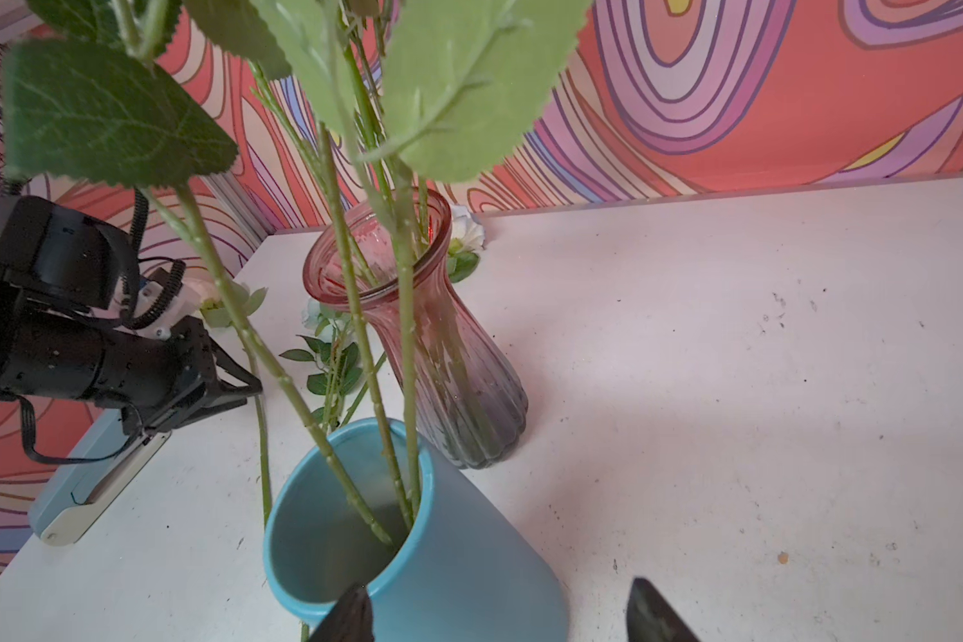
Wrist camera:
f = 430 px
L/R offset to the blue vase at (x=466, y=595):
Left: 0.5 inches.
range to the blue vase at (x=466, y=595):
6.9 inches.
